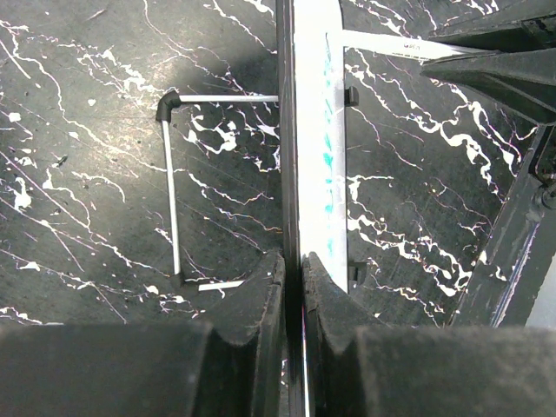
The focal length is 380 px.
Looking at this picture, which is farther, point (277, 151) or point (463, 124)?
point (463, 124)

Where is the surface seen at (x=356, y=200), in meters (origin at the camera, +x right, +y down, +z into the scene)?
(0.077, -0.008, 0.362)

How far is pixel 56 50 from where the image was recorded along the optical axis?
0.27m

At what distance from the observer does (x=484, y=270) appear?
1.411 feet

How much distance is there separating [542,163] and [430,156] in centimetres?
17.9

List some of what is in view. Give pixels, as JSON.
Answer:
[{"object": "wire stand", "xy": [171, 187]}]

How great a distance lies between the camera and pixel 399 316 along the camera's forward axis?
388 mm

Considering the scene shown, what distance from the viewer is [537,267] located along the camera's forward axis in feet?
1.52

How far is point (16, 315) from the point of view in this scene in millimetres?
268

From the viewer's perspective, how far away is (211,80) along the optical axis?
0.31 m

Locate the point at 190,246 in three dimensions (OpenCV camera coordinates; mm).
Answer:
(-70, 31, 308)

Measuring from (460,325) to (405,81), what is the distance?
282mm

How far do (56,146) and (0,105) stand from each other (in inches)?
1.59

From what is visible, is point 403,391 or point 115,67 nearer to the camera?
point 403,391

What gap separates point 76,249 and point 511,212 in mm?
463

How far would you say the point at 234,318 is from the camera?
0.08 metres

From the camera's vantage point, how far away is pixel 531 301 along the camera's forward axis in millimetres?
464

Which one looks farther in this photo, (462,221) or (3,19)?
(462,221)
